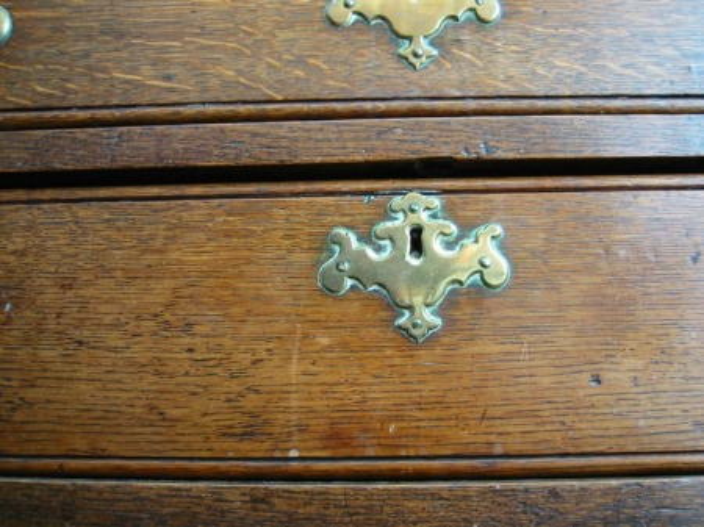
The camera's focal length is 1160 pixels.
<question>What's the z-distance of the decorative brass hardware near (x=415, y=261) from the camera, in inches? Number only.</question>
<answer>17.4</answer>
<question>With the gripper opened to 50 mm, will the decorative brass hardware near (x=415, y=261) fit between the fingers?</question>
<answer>No.</answer>
